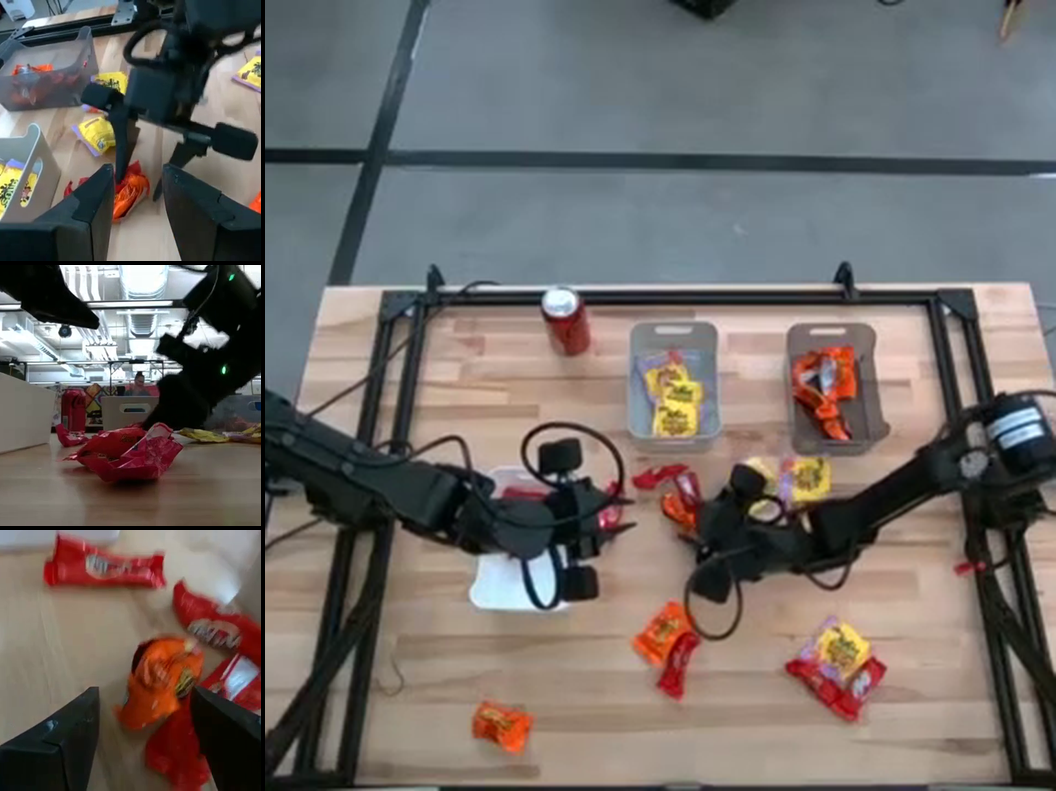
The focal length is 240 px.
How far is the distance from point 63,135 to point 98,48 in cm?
26.0

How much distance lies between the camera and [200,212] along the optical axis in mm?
68

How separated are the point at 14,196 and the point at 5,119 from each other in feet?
0.840

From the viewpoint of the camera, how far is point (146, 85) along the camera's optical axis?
0.194 metres

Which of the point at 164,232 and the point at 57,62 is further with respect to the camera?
the point at 57,62

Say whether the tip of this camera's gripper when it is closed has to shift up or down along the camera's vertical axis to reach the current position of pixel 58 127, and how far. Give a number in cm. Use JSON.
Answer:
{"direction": "up", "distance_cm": 2.4}

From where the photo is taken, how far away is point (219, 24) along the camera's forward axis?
0.167 m

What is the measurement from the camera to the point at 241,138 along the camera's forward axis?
0.692 feet

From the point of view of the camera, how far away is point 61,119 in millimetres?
395

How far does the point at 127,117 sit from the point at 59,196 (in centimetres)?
14.1

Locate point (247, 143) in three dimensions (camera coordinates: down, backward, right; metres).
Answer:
(0.011, -0.209, 0.101)

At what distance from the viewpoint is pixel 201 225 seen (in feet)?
0.226

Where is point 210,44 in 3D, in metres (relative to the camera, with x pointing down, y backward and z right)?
(-0.073, -0.203, 0.067)

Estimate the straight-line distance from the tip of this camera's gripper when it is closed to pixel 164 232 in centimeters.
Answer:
16.7

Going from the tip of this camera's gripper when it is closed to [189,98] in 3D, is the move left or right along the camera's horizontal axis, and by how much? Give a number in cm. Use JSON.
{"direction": "right", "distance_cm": 4.3}

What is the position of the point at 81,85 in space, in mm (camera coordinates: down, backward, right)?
(-75, -392, -83)

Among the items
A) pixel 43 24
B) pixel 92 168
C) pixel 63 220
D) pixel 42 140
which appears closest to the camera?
pixel 63 220

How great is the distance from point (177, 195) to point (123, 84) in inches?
12.82

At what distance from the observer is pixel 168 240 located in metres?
0.243

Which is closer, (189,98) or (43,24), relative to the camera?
(189,98)

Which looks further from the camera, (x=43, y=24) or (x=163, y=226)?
(x=43, y=24)

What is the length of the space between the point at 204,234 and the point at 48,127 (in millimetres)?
362

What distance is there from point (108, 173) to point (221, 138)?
0.153 metres

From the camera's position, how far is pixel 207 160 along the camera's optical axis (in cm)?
29.5

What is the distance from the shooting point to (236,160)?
28.8 centimetres

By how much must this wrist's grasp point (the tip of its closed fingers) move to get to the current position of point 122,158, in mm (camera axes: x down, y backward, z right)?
(11, -152, -13)

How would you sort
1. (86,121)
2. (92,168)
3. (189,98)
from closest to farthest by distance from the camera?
(189,98)
(92,168)
(86,121)
